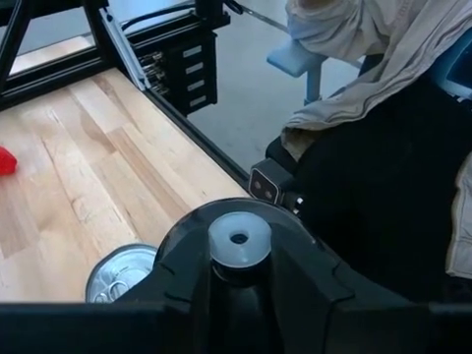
The gripper must shift which way to line up with the can at (124, 268), left or right? -> Left
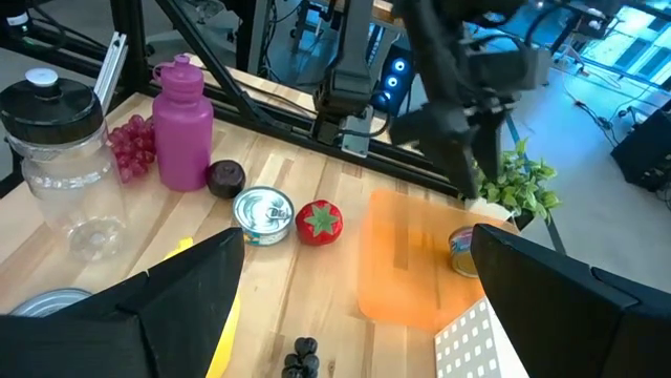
The gripper must shift which way to line up with the food can at (262, 205), left or right? -> Left
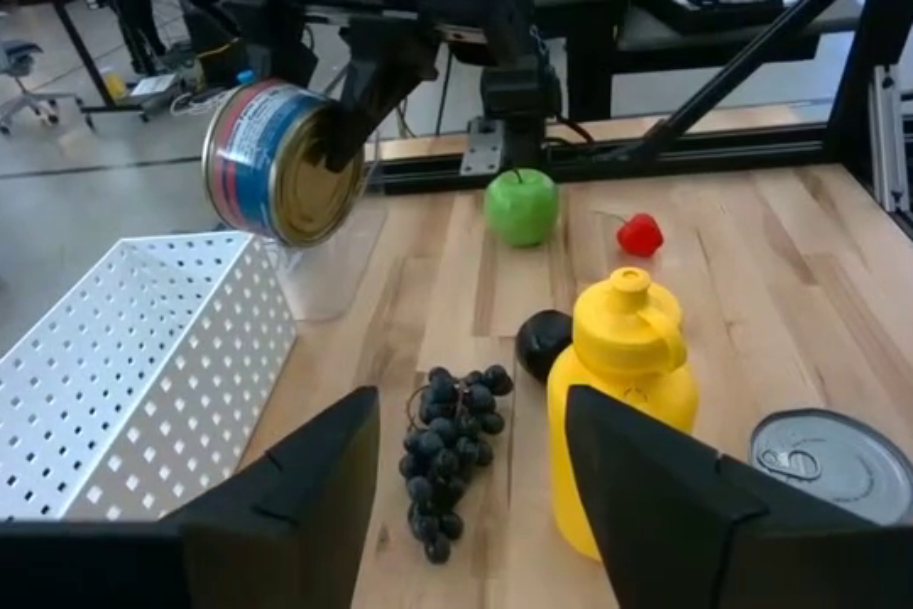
The gripper must shift which way to line up with the yellow bottle at (626, 356), left or right? -> Right
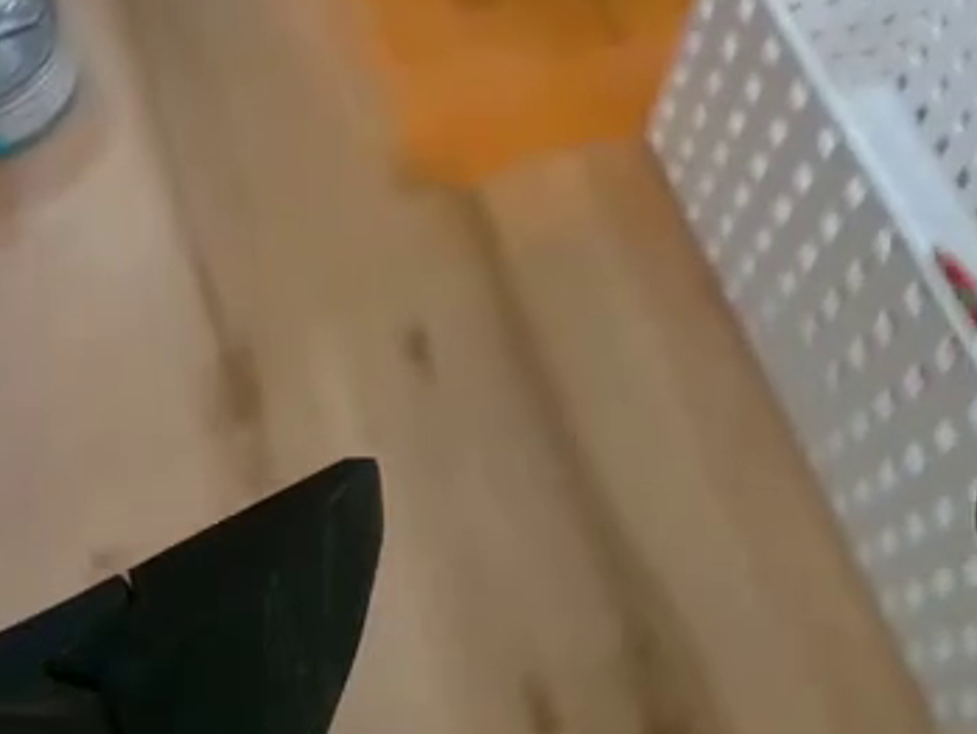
The gripper must shift which way to line up with the white perforated basket at (922, 105), left or right? -> Right
